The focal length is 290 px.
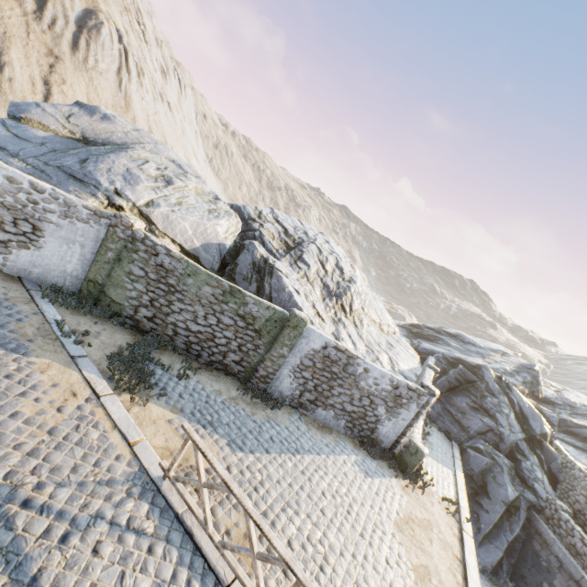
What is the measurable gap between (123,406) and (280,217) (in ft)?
54.5

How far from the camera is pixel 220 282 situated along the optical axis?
9664mm

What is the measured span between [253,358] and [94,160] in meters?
9.20

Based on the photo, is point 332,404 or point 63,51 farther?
point 63,51

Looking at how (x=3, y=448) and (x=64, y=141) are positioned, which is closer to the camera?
(x=3, y=448)

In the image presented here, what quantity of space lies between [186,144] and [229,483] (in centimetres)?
5268

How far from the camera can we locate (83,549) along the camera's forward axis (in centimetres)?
430

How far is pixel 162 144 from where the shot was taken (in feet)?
51.4

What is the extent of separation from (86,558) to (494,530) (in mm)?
18152

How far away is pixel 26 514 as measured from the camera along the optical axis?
14.1 ft

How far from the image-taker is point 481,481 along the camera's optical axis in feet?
50.4

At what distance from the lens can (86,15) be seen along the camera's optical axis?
94.1 feet

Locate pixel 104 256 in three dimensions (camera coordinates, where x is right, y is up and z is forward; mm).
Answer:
(-5934, 1164, 9195)

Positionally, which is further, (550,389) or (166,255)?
(550,389)

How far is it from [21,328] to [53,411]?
9.21 feet

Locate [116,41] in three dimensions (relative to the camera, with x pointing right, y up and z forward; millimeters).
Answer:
(-18263, 25909, 30203)

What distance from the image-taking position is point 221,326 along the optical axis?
10008 mm

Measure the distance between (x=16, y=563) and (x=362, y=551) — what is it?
21.8 feet

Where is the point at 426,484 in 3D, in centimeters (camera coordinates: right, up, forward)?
(510, -736, 1130)

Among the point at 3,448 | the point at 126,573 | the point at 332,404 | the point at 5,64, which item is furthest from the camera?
the point at 5,64

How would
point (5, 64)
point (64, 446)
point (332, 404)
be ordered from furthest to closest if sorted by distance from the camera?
point (5, 64), point (332, 404), point (64, 446)

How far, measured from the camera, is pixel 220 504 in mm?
6059

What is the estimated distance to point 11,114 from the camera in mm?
10953
